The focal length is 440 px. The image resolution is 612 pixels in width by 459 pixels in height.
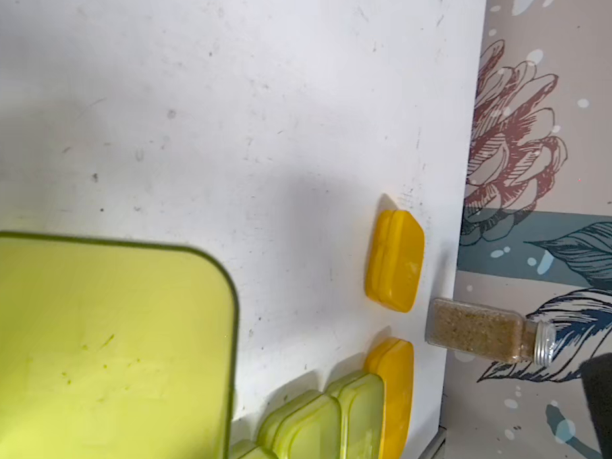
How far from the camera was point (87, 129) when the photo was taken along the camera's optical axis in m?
0.134

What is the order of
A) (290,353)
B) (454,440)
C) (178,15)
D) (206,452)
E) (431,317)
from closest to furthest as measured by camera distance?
1. (206,452)
2. (178,15)
3. (290,353)
4. (431,317)
5. (454,440)

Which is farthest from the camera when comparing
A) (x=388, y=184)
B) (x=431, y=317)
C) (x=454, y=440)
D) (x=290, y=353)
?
(x=454, y=440)

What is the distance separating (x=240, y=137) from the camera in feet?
0.669

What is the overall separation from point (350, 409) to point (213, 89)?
21.3cm

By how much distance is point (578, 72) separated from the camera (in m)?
0.624

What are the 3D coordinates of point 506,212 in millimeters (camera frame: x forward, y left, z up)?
(659, -263, 22)

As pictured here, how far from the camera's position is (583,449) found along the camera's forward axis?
0.604 m

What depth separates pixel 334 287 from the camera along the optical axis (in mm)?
308

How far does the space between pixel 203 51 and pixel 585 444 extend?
0.644 meters

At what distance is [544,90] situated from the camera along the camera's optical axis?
25.29 inches

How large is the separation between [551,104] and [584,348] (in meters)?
0.289

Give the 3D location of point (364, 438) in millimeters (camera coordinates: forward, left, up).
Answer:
(321, -38, -137)

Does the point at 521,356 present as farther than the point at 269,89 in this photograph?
Yes

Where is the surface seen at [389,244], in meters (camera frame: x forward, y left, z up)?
(0.356, -0.060, -0.011)

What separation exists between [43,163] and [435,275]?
1.578 ft

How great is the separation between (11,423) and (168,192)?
9.3 centimetres

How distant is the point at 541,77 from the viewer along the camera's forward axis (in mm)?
646

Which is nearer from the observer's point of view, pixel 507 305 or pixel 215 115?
pixel 215 115

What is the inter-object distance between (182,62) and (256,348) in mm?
137

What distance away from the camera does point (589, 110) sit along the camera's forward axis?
615 millimetres

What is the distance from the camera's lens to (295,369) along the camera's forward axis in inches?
10.73

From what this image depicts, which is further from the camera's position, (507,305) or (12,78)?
(507,305)
